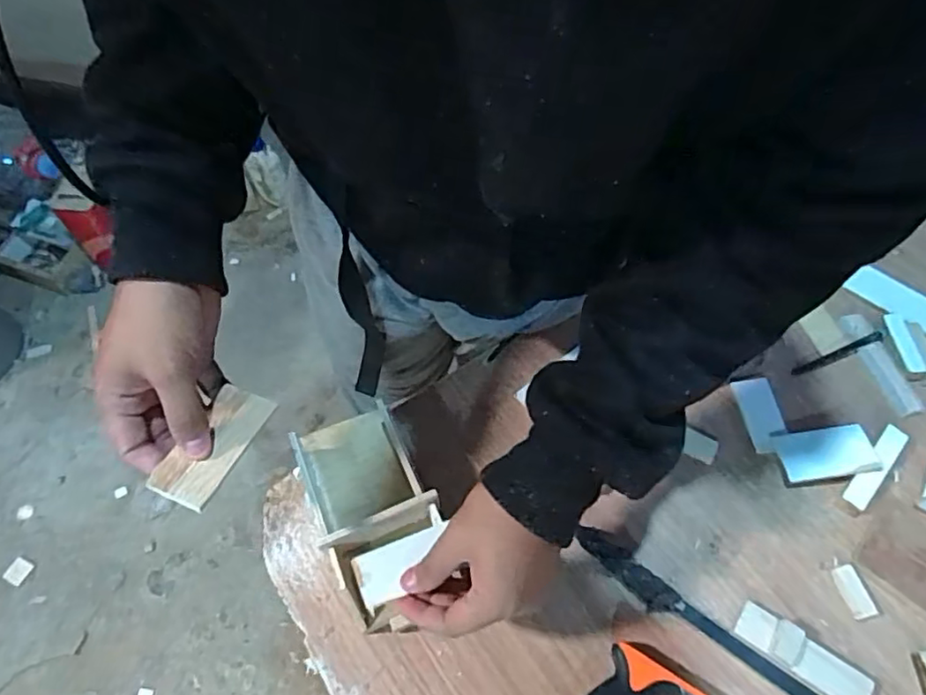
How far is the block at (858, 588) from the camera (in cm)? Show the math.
Opposite edges: (838, 565), (868, 618)
Actual size across the view ≈ 4.8 cm
Size in pixels = √((868 - 838)² + (618 - 565)²) = 61 px
Focal length ≈ 610 px
Depth = focal length · actual size / size in pixels = 610 · 4.8 / 61 = 48.0 cm
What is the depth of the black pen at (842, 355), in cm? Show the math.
Opposite edges: (792, 374), (883, 334)
Actual size across the view ≈ 9.5 cm
Size in pixels = √((883 - 792)² + (374 - 334)²) = 99 px
Depth = focal length · actual size / size in pixels = 610 · 9.5 / 99 = 58.5 cm
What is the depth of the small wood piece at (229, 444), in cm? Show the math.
Opposite edges: (250, 392), (170, 500)
Actual size across the view ≈ 8.6 cm
Size in pixels = √((250 - 170)² + (500 - 392)²) = 134 px
Depth = focal length · actual size / size in pixels = 610 · 8.6 / 134 = 39.1 cm
